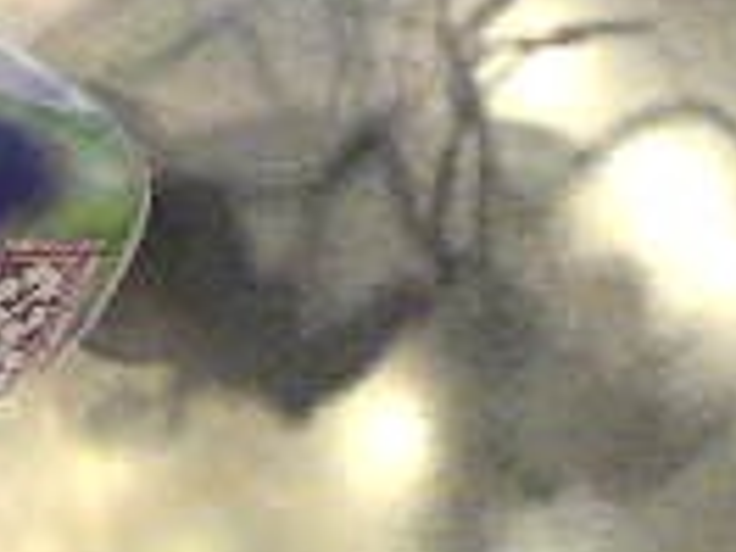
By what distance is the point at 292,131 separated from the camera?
0.092m

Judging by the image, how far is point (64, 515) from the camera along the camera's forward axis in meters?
0.102

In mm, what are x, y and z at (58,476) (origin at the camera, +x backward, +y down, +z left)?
(-102, 68, 94)

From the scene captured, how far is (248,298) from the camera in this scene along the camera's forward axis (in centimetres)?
9.3

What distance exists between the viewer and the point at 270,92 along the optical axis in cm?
9.2

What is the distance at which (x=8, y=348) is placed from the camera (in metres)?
0.085

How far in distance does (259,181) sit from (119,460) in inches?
3.40

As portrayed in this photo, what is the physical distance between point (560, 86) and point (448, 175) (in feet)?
0.100

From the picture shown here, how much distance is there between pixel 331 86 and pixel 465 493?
0.298 feet

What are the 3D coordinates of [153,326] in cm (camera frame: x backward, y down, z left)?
(-9.7, 1.3, 5.4)

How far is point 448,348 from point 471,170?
0.115 ft

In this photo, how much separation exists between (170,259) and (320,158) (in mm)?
45

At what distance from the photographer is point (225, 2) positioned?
0.095 metres

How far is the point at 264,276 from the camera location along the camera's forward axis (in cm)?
9.2

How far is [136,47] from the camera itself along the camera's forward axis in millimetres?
99

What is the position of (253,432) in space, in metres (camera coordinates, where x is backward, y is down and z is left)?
(-0.091, 0.036, 0.025)

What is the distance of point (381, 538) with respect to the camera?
86 millimetres
